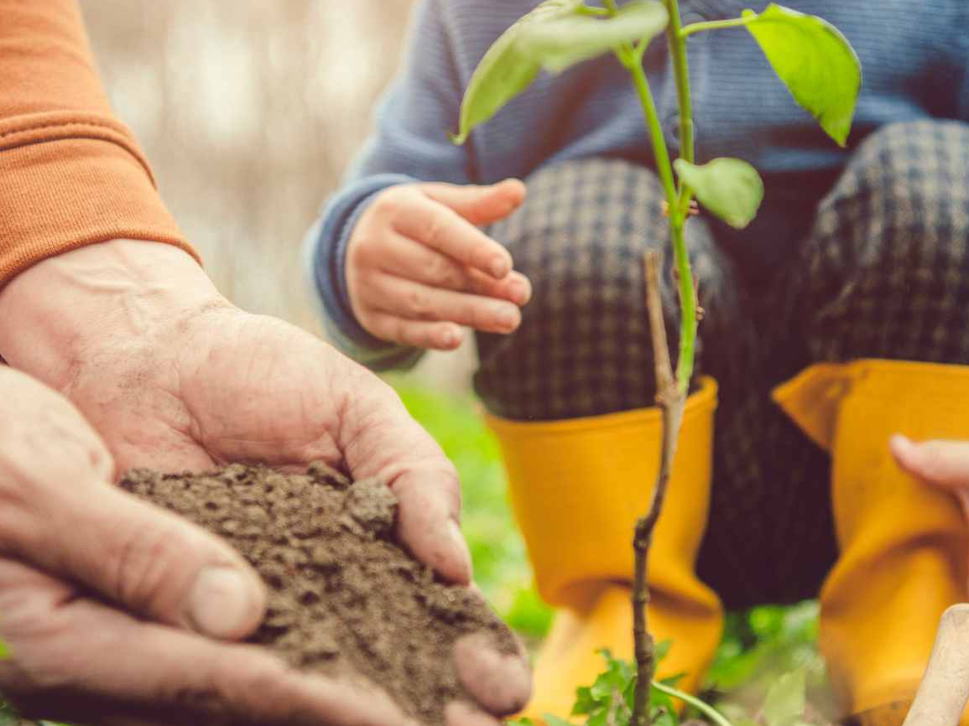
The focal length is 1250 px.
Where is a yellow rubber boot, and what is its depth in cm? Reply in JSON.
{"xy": [904, 536], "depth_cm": 52.0}
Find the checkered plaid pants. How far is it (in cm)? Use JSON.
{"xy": [838, 299], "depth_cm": 53.9}
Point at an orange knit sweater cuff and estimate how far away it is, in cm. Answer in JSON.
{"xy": [28, 219], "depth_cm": 42.8}
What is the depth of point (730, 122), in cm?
59.8
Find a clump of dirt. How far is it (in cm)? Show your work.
Position in the image: (336, 579)
Opposite edges: (131, 471), (463, 691)
Span in the image = √((463 - 131)² + (691 - 471)²) = 398 px
Actual span ≈ 11.3 cm
Distance from the camera = focal length · actual span / span in the image = 1250 · 11.3 / 398 = 35.5 cm
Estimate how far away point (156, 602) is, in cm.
31.2
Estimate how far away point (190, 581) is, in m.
0.311
